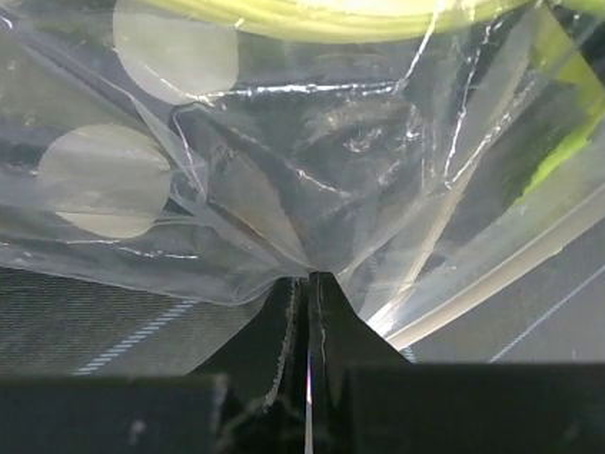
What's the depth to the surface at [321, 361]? 3.4 in
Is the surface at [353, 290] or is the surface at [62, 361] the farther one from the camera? the surface at [353, 290]
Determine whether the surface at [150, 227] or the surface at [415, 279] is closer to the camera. the surface at [150, 227]
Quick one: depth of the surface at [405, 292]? 7.6 in
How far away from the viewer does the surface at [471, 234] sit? 7.5 in
